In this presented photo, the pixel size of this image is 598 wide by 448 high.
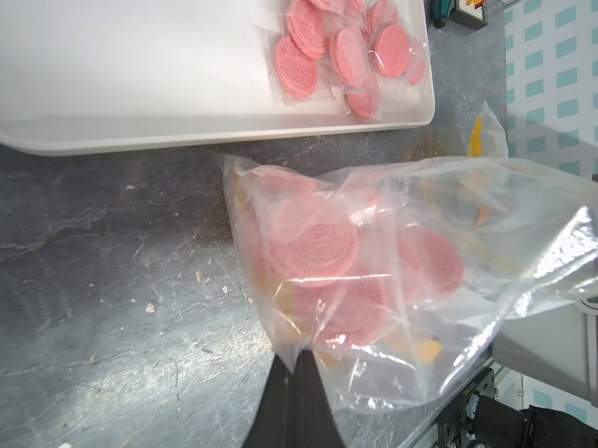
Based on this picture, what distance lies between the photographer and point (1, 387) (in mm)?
113

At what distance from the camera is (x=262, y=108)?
191 millimetres

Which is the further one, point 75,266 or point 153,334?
point 153,334

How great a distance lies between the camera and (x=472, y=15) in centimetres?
41.6

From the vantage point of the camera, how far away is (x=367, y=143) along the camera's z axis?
27.5 centimetres

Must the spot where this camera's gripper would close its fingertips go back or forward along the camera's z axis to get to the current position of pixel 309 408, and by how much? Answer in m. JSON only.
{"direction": "back", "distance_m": 0.030}

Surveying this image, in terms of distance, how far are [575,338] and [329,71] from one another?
515 millimetres

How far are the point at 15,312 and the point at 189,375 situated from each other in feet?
0.312

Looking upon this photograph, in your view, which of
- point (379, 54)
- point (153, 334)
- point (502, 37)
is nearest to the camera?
point (153, 334)

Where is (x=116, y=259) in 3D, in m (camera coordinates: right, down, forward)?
(-0.104, 0.019, 0.139)

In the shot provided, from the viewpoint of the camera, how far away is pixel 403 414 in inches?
12.36

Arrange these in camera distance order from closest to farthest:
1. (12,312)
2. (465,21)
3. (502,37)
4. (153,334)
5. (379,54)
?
(12,312) < (153,334) < (379,54) < (465,21) < (502,37)

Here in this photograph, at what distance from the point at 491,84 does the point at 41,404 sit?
2.452 ft

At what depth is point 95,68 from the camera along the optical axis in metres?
0.129

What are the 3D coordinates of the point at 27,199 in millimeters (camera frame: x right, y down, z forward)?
(-131, -11, 117)

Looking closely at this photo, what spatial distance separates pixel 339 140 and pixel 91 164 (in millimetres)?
199

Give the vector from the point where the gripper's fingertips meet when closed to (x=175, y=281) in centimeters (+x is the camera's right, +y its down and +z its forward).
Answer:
(-7.6, -1.4, 6.1)

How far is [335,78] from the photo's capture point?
228mm

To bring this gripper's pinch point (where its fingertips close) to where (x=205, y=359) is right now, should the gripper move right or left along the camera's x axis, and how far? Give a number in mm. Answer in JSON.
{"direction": "left", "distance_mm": 61}

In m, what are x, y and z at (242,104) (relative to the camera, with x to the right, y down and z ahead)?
(-0.042, -0.082, 0.181)

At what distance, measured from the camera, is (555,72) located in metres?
0.556

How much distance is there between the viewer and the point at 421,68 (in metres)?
0.291

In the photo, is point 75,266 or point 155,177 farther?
point 155,177

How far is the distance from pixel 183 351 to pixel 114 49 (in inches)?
6.76

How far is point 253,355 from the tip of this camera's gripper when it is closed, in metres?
0.109

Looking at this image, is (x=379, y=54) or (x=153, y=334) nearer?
(x=153, y=334)

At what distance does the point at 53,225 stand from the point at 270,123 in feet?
0.478
